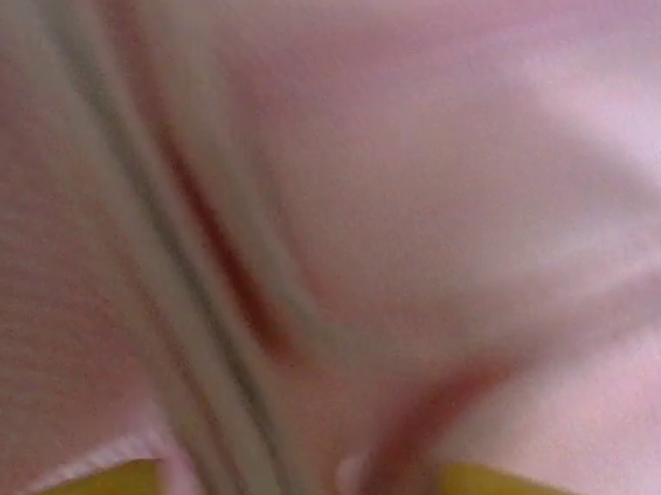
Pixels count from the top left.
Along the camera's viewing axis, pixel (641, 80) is 10.5cm out.
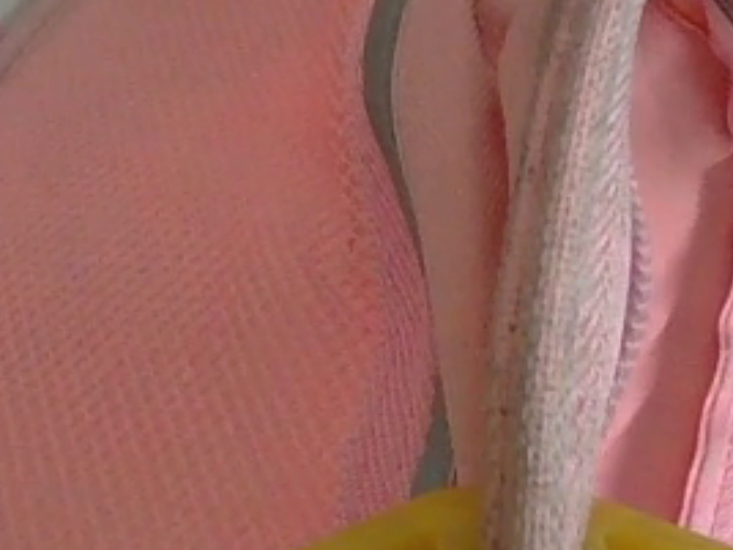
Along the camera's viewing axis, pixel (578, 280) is 7.8cm out.
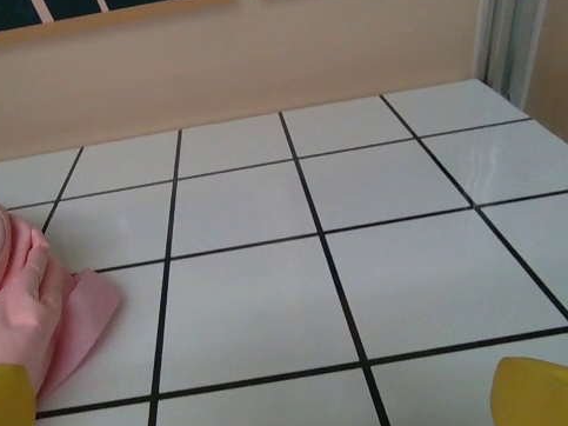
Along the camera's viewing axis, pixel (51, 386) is 22.0cm out.
